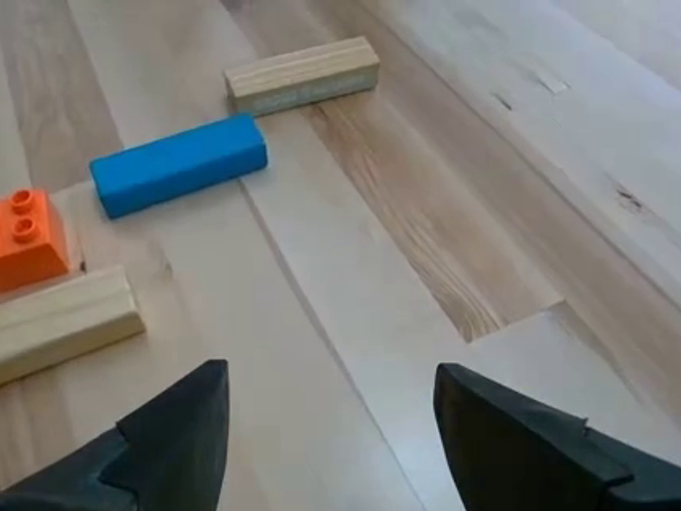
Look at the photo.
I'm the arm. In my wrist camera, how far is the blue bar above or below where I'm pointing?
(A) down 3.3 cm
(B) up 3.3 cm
B
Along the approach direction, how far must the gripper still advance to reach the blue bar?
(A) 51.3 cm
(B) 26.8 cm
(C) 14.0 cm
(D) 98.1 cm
C
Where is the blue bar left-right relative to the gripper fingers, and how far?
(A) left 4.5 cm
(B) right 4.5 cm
A
